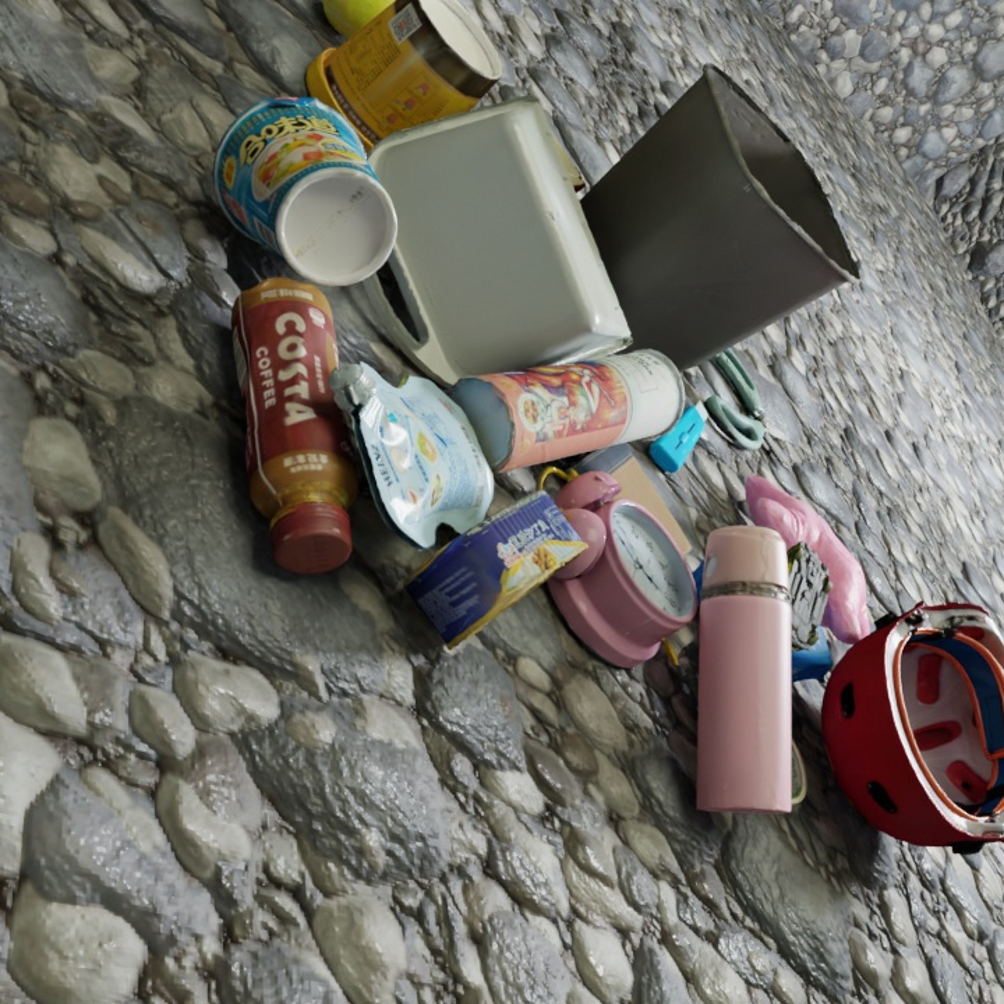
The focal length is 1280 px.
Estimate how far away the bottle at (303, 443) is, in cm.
70.5
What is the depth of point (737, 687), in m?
0.876
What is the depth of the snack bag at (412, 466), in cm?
75.1
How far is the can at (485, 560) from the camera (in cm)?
77.9
